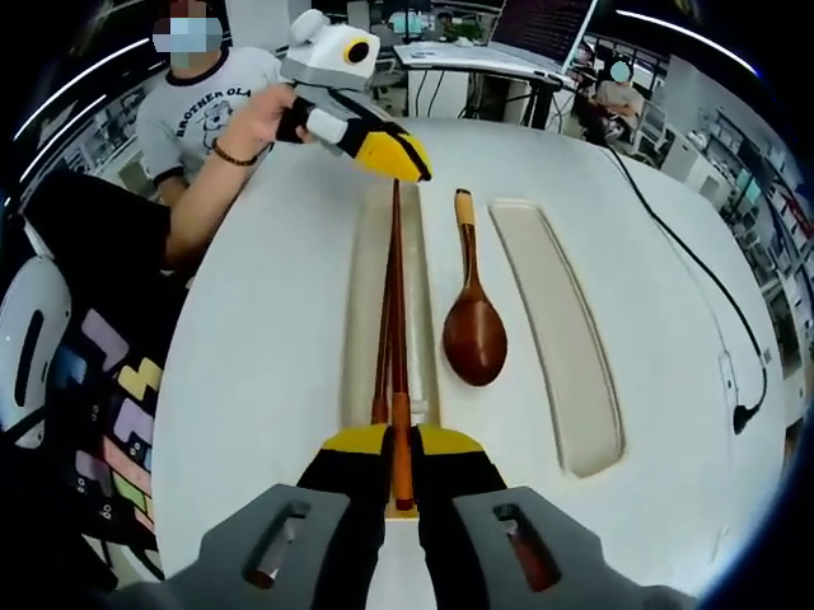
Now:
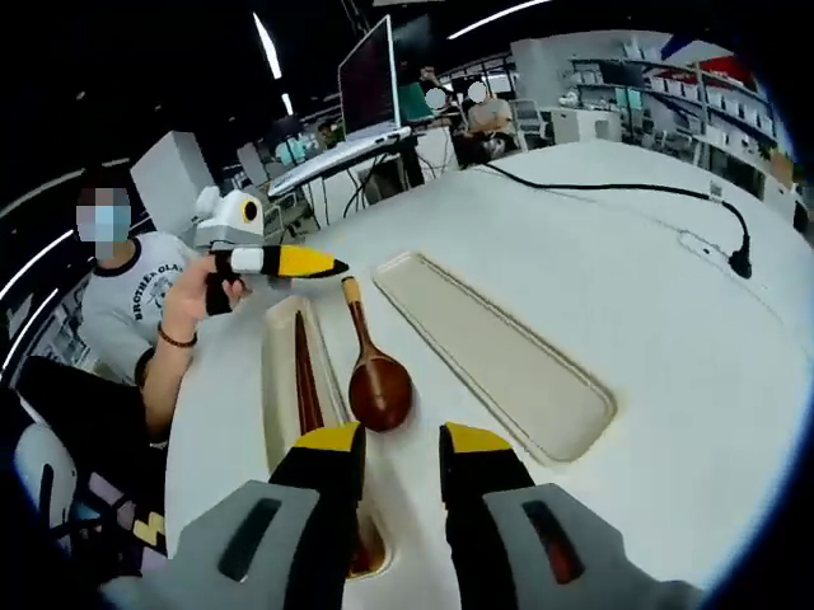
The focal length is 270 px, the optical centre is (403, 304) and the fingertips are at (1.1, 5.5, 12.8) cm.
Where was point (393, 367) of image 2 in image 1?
[495, 321]
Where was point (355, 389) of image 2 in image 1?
[454, 323]
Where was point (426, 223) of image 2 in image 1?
[550, 179]
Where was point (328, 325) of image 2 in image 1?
[432, 232]
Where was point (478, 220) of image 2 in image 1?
[596, 209]
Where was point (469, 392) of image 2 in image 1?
[544, 380]
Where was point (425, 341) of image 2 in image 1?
[525, 307]
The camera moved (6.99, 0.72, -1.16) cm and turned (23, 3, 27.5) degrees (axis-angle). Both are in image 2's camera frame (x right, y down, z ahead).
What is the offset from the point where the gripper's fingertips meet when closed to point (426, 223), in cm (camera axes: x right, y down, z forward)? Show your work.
Same point in image 1: (550, 179)
Lens distortion: too large to triangulate
Depth by eye ≈ 34.2 cm
Right of the camera ≈ 3.0 cm
Down from the camera ≈ -10.8 cm
From the fingertips = (right, down, depth) − fingertips = (3.0, -10.8, 34.2) − (1.1, 5.5, 12.8) = (1.9, -16.3, 21.4) cm
Is that point where the fingertips would close? no
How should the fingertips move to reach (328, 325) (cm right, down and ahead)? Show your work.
Same point in image 1: (432, 232)
Lens distortion: small
Without the rotation = (432, 232) rotated by (-23, -3, -27.5) degrees = (407, 337)
Shift in x = 407 − 328 = 79 px
Pixels from centre = 407 − 403 = 4 px
Depth = (focal length × move right − pixels from centre × move ahead) / shift = (270 × 6.99 − 4 × (-1.16)) / 79 = (1887.3 − (-4.64)) / 79 = 1891.94 / 79 = 23.9 cm
Right of the camera ≈ -6.8 cm
Down from the camera ≈ 1.9 cm
From the fingertips = (right, down, depth) − fingertips = (-6.8, 1.9, 23.9) − (1.1, 5.5, 12.8) = (-7.9, -3.6, 11.1) cm
Is that point where the fingertips would close? no
